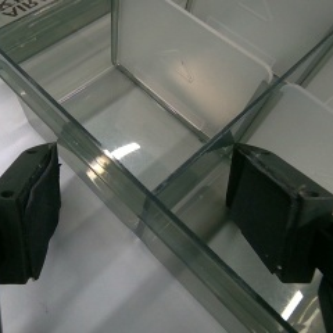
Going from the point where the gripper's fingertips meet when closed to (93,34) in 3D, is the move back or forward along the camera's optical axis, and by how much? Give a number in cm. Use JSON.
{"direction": "forward", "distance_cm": 2.6}

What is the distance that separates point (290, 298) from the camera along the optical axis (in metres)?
0.100

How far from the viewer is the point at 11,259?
6.0 cm

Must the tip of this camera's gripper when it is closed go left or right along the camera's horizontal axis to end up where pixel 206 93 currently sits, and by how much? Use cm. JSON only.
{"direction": "right", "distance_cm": 1.8}

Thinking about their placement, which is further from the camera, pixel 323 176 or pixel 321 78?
pixel 321 78

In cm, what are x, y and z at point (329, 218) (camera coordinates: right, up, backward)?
(3.3, -1.1, -6.7)

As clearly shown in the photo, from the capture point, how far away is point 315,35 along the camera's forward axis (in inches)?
4.66

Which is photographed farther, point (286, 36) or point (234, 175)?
point (286, 36)

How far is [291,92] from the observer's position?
0.272 ft

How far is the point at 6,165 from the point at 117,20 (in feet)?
0.224

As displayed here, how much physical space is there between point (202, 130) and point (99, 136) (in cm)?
4.0

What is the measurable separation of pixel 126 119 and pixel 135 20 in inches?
1.45

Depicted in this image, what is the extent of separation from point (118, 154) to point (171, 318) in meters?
0.059

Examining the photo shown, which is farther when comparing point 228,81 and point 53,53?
point 53,53

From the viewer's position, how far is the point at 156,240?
3.61 inches

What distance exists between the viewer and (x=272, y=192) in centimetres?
7.3

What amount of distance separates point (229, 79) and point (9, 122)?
8.4 cm

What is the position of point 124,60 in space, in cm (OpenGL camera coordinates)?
(-1.8, 4.5, -12.6)

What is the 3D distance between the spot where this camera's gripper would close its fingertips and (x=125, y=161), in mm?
11

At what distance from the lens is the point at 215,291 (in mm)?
66

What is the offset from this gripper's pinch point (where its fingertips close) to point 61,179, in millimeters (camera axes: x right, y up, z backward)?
(-33, -3, 6)

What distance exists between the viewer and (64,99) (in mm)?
121

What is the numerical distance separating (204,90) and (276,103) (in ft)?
0.085

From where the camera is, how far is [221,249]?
104 millimetres

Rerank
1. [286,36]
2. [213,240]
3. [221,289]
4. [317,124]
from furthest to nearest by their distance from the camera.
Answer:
1. [286,36]
2. [213,240]
3. [317,124]
4. [221,289]

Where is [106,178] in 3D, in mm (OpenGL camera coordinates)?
(-15, -3, -73)

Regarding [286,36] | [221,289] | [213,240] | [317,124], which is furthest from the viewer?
[286,36]
